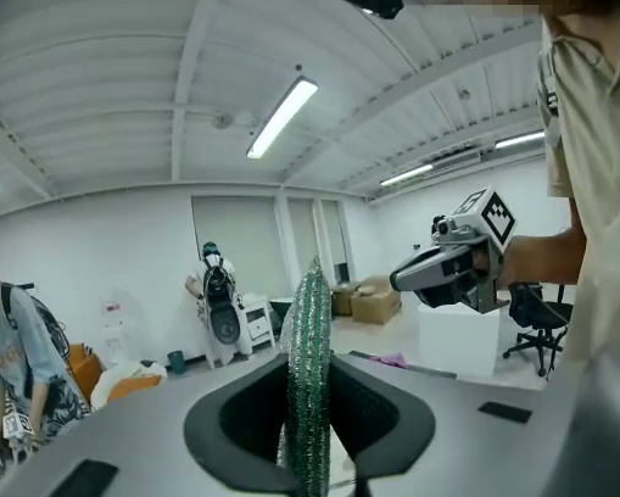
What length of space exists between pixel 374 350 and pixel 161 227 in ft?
11.42

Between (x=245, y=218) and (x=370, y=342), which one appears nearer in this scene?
(x=370, y=342)

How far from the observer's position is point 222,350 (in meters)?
1.87

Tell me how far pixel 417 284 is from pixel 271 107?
231.6 cm

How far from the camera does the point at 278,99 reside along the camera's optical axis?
166.4 centimetres

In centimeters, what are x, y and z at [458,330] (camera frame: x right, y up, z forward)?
(135.3, -71.5, 130.4)

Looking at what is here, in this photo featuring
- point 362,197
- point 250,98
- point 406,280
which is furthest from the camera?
point 362,197

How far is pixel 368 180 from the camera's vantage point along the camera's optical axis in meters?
3.93

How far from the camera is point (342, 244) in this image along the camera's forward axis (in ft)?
15.56

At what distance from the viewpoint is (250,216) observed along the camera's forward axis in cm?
337.4

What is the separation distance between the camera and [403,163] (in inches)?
129.38

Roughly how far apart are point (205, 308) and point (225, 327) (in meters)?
0.34

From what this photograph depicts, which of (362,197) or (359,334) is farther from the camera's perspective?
(362,197)

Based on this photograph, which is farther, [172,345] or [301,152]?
[301,152]

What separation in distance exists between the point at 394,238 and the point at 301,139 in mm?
3797

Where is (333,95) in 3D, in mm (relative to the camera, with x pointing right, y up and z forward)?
(270, 1722, 1745)

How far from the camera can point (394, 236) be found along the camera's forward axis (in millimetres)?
5034

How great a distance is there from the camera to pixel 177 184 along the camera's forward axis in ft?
8.31

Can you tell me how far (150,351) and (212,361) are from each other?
3.270 feet

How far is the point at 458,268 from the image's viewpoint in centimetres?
19.5

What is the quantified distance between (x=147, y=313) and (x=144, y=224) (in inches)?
51.65

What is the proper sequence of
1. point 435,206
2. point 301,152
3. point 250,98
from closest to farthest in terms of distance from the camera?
point 250,98
point 301,152
point 435,206

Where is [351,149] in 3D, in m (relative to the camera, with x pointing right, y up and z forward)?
(0.711, 1.705, 2.927)
